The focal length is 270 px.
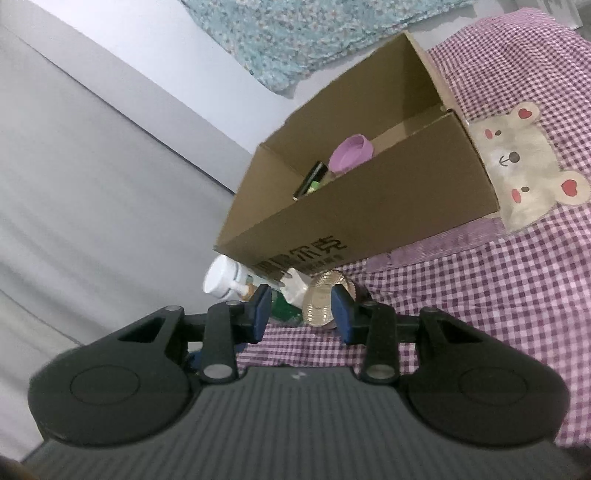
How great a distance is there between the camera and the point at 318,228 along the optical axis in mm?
275

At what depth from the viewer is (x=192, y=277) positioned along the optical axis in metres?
1.206

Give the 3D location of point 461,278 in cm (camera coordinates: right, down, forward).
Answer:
(13.9, 4.2, 20.8)

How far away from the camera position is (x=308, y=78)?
4.430 feet

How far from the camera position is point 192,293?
1.192 metres

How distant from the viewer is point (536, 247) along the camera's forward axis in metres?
0.161

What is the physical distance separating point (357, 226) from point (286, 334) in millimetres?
186

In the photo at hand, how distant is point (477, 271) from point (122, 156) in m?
1.371

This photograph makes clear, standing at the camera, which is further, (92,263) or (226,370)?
(92,263)

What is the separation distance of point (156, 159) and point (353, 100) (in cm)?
114.6

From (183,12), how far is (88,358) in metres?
1.793

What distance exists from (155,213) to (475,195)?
125.1 centimetres

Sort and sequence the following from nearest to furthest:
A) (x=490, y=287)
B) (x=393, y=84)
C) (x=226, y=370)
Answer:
(x=226, y=370), (x=490, y=287), (x=393, y=84)

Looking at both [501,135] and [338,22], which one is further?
[338,22]

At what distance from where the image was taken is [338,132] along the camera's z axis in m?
0.413

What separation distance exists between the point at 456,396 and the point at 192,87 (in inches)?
52.31

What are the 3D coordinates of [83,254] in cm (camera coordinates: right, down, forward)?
(-90.2, 10.3, 87.8)

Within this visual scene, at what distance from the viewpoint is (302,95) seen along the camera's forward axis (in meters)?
1.441

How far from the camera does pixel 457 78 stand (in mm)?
342

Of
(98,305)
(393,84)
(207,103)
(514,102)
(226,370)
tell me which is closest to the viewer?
(226,370)

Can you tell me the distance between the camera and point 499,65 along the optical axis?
0.273 meters

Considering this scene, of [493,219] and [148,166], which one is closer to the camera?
[493,219]

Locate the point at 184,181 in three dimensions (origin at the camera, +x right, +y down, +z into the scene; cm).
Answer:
(-58.0, -24.2, 126.7)
